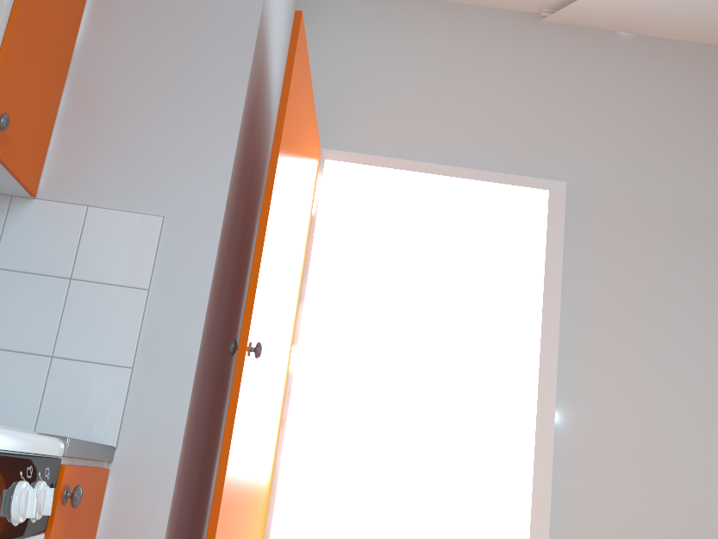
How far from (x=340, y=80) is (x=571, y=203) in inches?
39.6

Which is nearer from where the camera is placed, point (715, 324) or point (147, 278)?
point (147, 278)

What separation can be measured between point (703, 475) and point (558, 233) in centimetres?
97

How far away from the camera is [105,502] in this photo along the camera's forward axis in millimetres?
1653

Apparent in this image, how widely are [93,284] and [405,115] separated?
1577 mm

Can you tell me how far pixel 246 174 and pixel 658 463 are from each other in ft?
5.65

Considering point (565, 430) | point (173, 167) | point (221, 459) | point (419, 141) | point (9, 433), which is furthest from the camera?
point (419, 141)

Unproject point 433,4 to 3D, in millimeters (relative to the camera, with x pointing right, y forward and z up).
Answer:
(301, 3119, 1079)

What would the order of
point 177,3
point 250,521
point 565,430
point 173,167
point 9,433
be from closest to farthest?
point 9,433
point 173,167
point 177,3
point 250,521
point 565,430

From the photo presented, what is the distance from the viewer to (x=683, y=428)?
2.73 metres

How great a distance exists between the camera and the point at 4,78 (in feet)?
5.11

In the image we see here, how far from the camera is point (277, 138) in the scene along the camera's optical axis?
6.23ft

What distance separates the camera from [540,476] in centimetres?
262

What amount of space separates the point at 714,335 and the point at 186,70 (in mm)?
2084

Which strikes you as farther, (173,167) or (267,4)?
(267,4)

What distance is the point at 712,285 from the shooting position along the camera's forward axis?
114 inches

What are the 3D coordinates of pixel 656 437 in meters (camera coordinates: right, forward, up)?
(1.03, 2.72, -0.58)

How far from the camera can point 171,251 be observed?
182 cm

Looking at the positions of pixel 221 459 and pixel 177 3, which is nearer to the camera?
pixel 221 459

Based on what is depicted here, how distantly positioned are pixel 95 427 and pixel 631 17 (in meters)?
2.54

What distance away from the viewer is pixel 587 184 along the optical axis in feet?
9.70

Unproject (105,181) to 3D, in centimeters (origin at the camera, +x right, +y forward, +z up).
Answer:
(-62, 185, 22)

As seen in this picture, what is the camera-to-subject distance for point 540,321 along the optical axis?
2.77m
